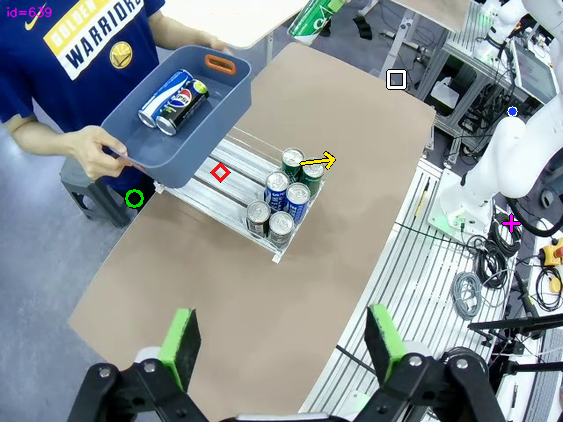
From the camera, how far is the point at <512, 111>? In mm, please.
1592 millimetres

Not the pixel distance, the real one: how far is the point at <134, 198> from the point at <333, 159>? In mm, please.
679 millimetres

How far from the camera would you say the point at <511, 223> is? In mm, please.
996 millimetres

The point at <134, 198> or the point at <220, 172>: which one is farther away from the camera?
the point at <134, 198>

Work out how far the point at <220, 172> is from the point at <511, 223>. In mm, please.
1062 millimetres

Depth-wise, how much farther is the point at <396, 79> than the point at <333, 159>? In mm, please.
1399 millimetres

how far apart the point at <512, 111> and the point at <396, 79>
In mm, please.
985 millimetres

